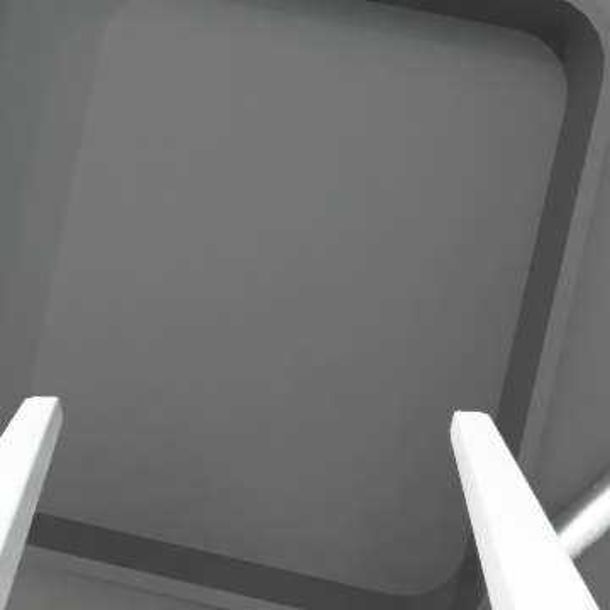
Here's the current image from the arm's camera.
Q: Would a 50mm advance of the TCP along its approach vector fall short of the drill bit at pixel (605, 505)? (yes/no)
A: No.
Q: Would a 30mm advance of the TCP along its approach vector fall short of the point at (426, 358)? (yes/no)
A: Yes.
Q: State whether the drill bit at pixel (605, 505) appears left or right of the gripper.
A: That's right.
